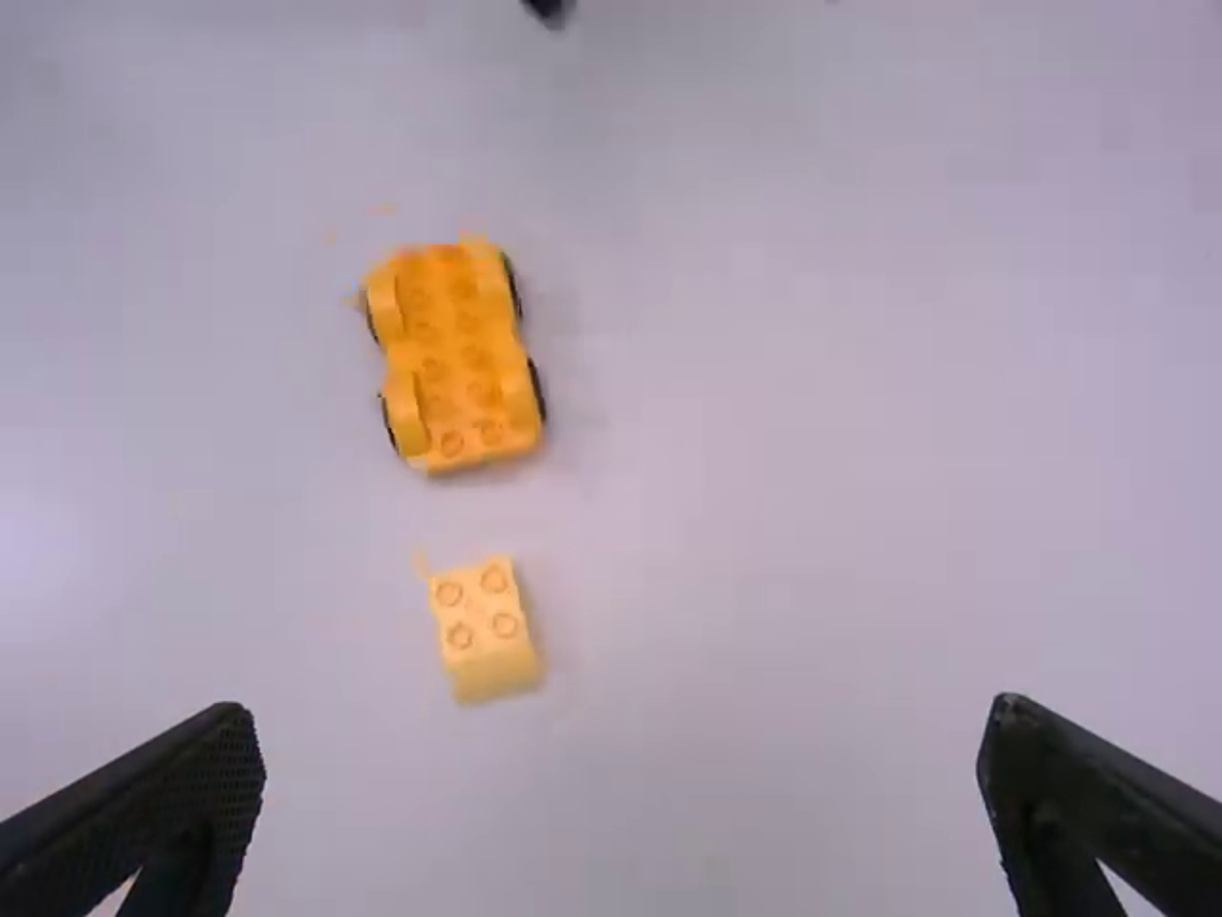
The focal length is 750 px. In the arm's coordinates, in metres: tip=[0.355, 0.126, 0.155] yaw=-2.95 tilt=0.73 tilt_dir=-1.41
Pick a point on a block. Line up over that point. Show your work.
Block: pixel (489, 658)
Spot straight below the gripper: (607, 702)
Gap right in the image: about -0.043 m
Gap up in the image: about 0.015 m
Image right, in the arm's axes = (cos(yaw), sin(yaw)) = (cos(-2.95), sin(-2.95)) = (-0.982, -0.190)
Image up, in the arm's axes = (-sin(yaw), cos(yaw)) = (0.190, -0.982)
Move = gap right * image right + gap up * image up = -0.043 * (-0.982, -0.190) + 0.015 * (0.190, -0.982) = (0.045, -0.007) m
Goal = tip + move = (0.355, 0.126) + (0.045, -0.007) = (0.400, 0.119) m
Distance to move = sqrt(0.045^2 + (-0.007)^2) = 0.046 m
Lined up already (within 0.02 m)? 0.046 >= 0.02, so no
